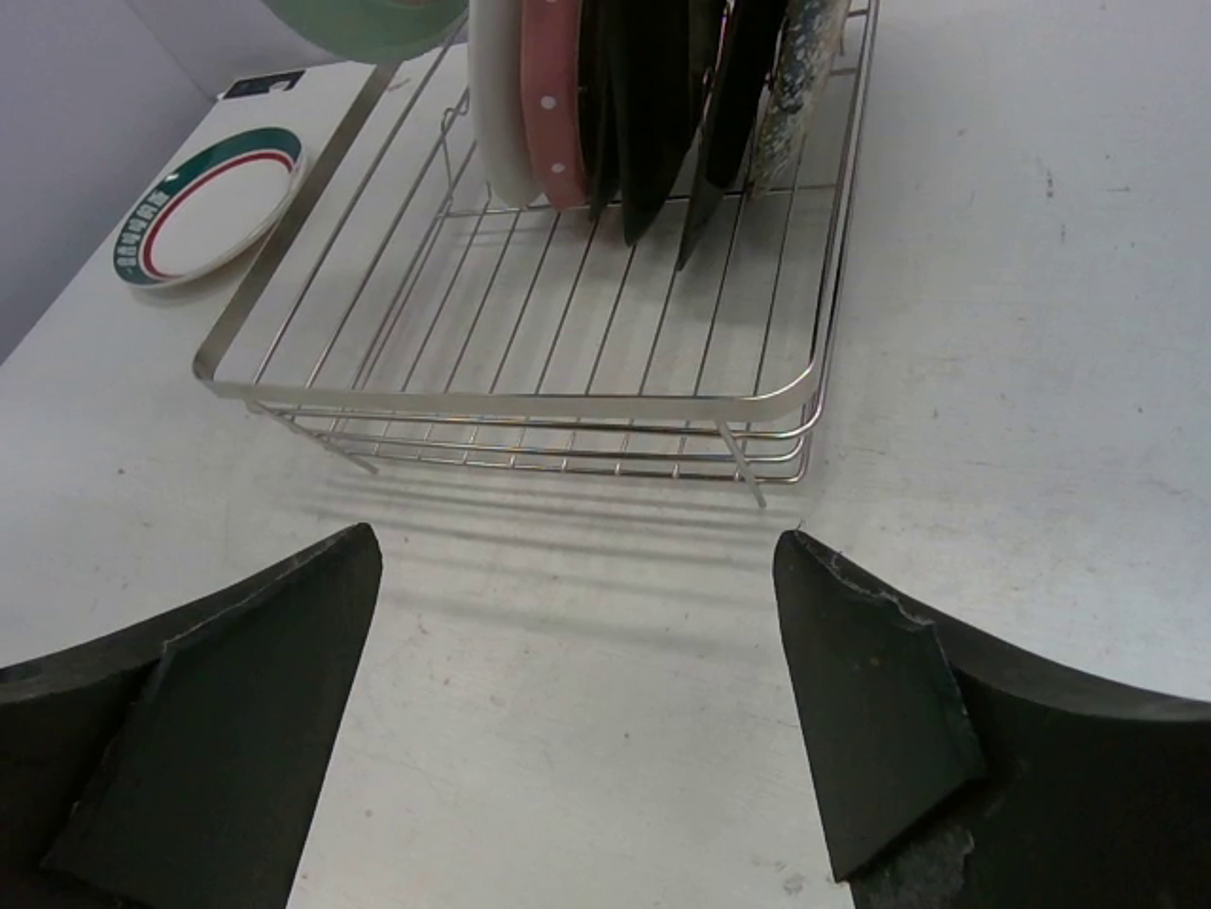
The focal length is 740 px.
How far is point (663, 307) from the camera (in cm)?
43.5
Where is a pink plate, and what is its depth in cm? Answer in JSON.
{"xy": [553, 89], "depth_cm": 36.8}
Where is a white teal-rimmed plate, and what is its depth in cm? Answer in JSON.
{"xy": [229, 194], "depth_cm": 69.1}
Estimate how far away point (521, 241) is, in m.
0.514
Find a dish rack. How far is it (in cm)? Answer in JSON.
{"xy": [443, 326], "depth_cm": 49.4}
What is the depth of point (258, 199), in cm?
67.1
